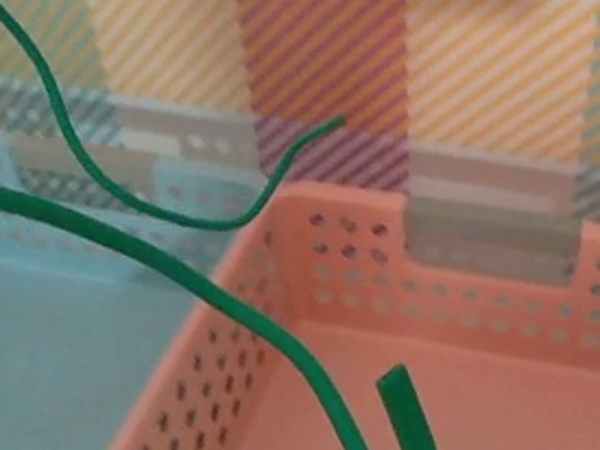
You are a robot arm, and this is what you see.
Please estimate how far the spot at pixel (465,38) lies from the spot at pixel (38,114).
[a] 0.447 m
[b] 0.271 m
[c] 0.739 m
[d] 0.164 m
b
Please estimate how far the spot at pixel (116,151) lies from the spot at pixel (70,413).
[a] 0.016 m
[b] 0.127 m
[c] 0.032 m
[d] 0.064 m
b
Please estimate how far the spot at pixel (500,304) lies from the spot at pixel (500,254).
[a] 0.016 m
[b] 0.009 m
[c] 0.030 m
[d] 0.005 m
c
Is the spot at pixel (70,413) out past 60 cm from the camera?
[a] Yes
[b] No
b
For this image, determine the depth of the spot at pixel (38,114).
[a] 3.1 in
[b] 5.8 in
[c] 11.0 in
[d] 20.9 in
d
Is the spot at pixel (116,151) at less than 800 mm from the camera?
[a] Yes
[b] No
a
